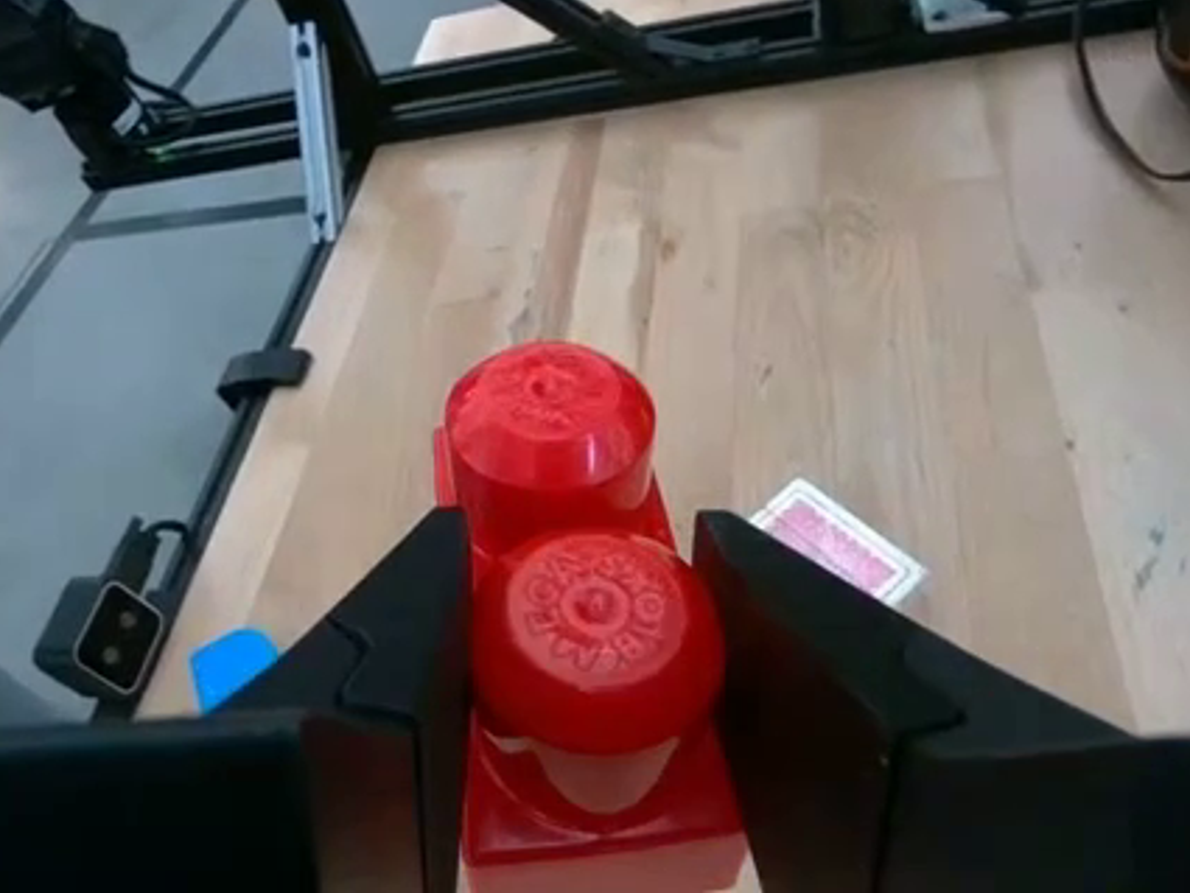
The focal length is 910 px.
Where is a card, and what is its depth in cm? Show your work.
Location: (802, 516)
Endpoints: (773, 499), (914, 585)
Size in the image = √((914 - 773)² + (585 - 499)²) = 165 px
Real size ≈ 6.4 cm
Depth = focal length · real size / size in the image = 910 · 6.4 / 165 = 35.3 cm
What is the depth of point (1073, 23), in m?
0.531
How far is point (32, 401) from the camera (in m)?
2.101
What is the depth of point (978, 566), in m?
0.363
